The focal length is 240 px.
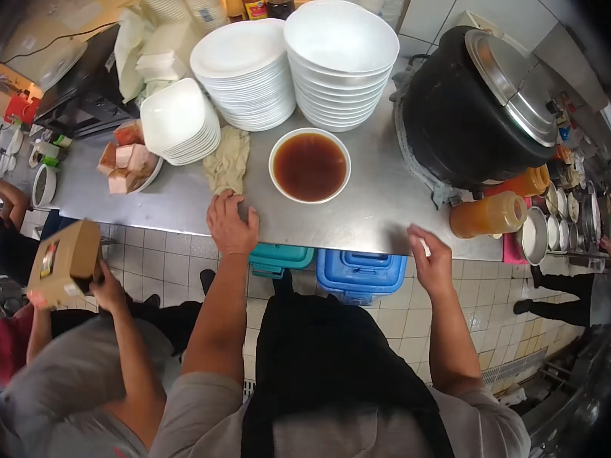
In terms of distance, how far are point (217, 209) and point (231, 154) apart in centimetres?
13.7

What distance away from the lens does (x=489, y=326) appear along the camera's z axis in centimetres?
128.4

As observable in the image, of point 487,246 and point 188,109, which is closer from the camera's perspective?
point 188,109

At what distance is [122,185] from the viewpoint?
446mm

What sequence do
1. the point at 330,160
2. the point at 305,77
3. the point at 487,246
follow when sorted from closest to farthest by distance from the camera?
the point at 305,77 < the point at 330,160 < the point at 487,246

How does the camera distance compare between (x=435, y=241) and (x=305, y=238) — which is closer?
(x=435, y=241)

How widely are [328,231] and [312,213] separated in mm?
54

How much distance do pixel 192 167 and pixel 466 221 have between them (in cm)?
69.6

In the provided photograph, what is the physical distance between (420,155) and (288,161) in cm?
30.8

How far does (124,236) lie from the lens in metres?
1.354

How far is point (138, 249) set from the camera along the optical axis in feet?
4.495

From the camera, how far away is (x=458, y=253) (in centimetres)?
53.4

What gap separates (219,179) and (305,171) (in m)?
0.214

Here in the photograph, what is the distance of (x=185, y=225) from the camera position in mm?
557

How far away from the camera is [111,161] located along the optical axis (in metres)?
0.439

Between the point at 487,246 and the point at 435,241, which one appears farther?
the point at 487,246

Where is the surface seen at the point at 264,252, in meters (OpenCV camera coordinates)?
(-0.139, 0.081, 0.799)

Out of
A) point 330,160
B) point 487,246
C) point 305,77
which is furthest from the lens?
point 487,246

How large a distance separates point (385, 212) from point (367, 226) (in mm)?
57

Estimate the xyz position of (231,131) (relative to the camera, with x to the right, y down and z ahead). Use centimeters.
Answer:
(-17.5, -23.7, 51.5)

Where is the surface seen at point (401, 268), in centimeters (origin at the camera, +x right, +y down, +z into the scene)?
(33.3, 13.6, 76.1)

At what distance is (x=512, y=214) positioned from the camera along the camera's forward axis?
0.319 meters

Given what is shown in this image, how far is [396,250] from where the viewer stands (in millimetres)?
539
